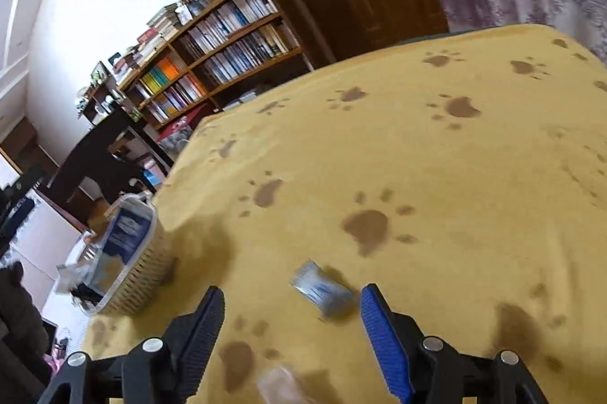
<question>Left or right: which way does the white plastic basket near (145,278) travel to reach the small blue-grey packet in this shot?</question>
<answer>right</answer>
<question>Estimate the width of the small blue-grey packet: is it below 4 centimetres?</question>
<answer>Yes</answer>
<question>To get to the small blue-grey packet, what vertical direction in the photo does the yellow paw-print cloth near (452,174) need to move in?</question>
<answer>down</answer>
